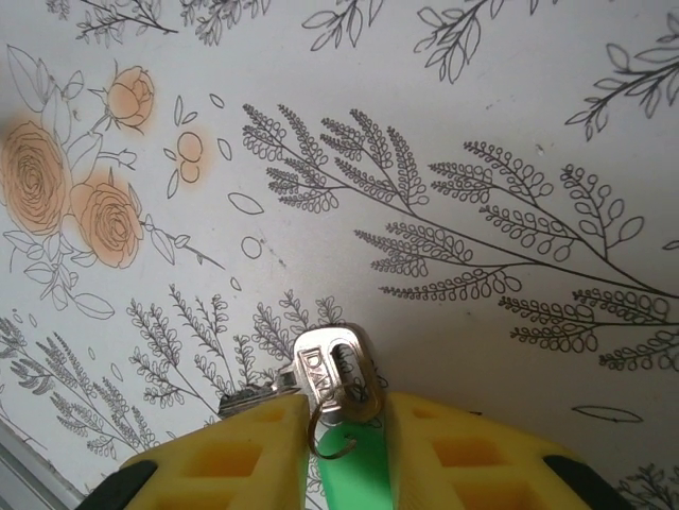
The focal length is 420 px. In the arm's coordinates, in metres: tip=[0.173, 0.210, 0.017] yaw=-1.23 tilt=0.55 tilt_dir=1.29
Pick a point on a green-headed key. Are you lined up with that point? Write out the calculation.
Green-headed key: pixel (337, 374)
Going straight down, the gripper lands at: (358, 401)
Gap right in the image ≈ -0.005 m
Gap up in the image ≈ 0.006 m
Image right, in the arm's axes = (cos(yaw), sin(yaw)) = (cos(-1.23), sin(-1.23)) = (0.334, -0.942)
Image up, in the arm's axes = (-sin(yaw), cos(yaw)) = (0.942, 0.334)
Move = gap right * image right + gap up * image up = -0.005 * (0.334, -0.942) + 0.006 * (0.942, 0.334) = (0.004, 0.007) m
New position = tip + move = (0.173, 0.210) + (0.004, 0.007) = (0.177, 0.217) m
Length of the move = sqrt(0.004^2 + 0.007^2) = 0.008 m
Lined up (within 0.02 m)? 0.008 < 0.02, so yes
